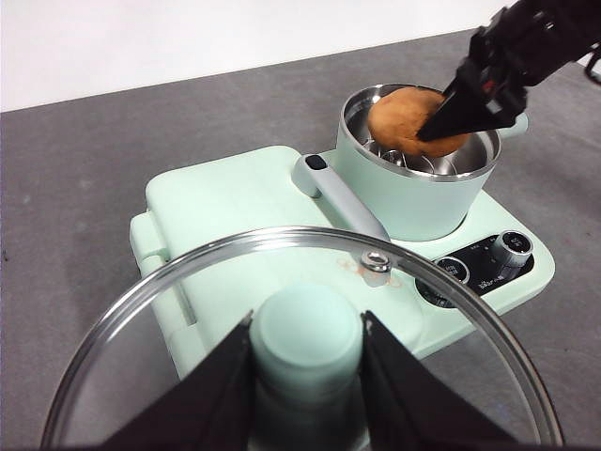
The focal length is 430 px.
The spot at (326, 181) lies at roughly 37 cm from the camera.
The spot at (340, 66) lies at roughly 78 cm from the camera.
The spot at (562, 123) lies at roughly 72 cm from the camera.
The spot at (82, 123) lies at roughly 60 cm from the camera.
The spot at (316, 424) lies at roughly 11 cm from the camera.
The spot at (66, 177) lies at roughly 52 cm from the camera.
